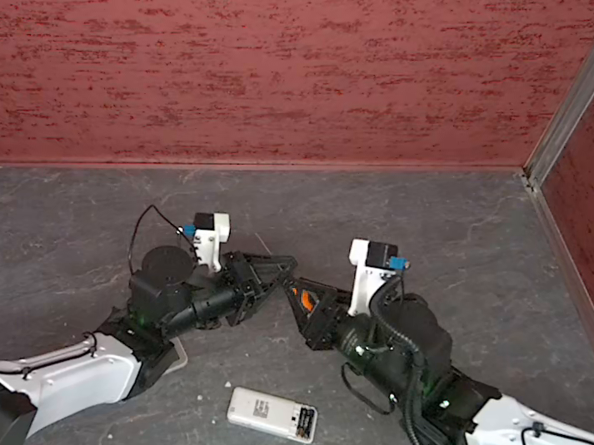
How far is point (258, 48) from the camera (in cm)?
104.7
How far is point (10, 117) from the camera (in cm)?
117.8
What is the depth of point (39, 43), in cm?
105.0
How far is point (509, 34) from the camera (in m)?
1.038
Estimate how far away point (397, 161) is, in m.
1.271
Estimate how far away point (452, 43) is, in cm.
104.3
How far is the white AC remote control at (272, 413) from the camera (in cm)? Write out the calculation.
Physical size ≈ 13.3 cm
Opposite edges: (228, 402), (316, 424)
Apparent size = √((316 − 228)² + (424 − 402)²) = 91 px
Focal length ≈ 600 px
Depth = focal length × physical size / apparent size = 600 × 13.3 / 91 = 87.7 cm
